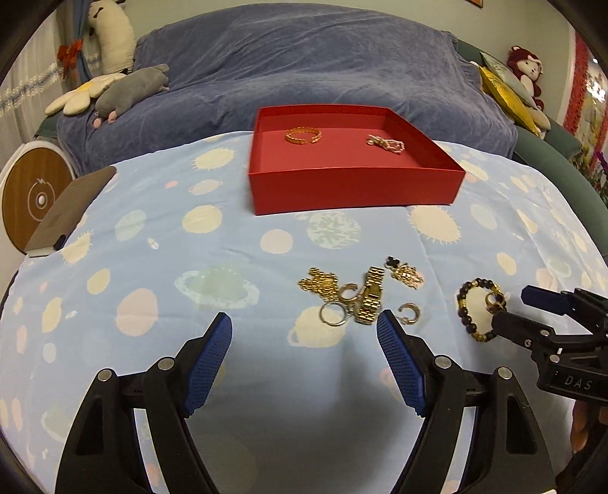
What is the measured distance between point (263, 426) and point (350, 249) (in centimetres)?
15.6

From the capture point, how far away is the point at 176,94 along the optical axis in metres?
0.71

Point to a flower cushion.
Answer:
(81, 95)

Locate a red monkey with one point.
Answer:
(526, 72)

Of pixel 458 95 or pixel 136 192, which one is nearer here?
pixel 136 192

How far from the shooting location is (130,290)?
17.1cm

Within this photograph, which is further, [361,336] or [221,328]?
[361,336]

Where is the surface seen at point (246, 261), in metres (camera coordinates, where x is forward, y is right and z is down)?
(0.196, -0.050, 0.005)

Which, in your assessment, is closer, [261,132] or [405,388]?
[405,388]

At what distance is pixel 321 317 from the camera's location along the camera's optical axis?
164 millimetres

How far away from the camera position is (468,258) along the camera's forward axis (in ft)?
0.66

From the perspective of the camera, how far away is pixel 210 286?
17.8 cm

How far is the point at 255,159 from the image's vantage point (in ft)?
0.83

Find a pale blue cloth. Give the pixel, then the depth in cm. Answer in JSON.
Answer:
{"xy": [227, 236], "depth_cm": 21.3}

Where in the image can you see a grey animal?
(133, 89)

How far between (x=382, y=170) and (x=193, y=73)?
1.26 metres

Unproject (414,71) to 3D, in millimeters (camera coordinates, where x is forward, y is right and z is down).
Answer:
(846, 569, -956)

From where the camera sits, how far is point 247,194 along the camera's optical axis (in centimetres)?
25.5

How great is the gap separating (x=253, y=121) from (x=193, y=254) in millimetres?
680

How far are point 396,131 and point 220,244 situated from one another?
345 mm

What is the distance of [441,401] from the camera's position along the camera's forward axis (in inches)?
2.07

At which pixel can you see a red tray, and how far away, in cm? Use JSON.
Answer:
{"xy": [357, 186], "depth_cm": 21.9}
